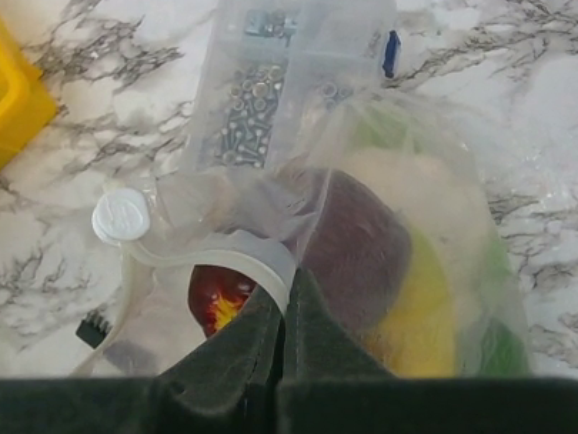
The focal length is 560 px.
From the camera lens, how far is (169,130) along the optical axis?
475 mm

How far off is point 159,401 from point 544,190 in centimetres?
38.0

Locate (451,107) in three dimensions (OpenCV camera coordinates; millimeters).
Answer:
(117, -79, 399)

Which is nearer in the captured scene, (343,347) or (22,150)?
(343,347)

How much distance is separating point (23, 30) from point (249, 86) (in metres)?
0.253

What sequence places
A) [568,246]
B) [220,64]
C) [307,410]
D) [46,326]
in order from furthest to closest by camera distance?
[46,326], [220,64], [568,246], [307,410]

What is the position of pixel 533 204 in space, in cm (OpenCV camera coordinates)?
(16.6, -0.8, 37.3)

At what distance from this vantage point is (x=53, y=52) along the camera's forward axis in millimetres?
527

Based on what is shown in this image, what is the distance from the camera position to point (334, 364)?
86 millimetres

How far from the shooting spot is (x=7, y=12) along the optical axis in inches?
21.75

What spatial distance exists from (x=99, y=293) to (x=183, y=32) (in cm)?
23.4

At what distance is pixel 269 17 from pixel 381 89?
4.41 inches

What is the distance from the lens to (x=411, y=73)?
0.411m

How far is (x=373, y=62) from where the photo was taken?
0.380 meters

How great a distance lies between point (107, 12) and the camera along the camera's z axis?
51.2 centimetres

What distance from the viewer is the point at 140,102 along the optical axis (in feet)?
1.603

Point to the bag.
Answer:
[417, 150]

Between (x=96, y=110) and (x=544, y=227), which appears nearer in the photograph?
(x=544, y=227)
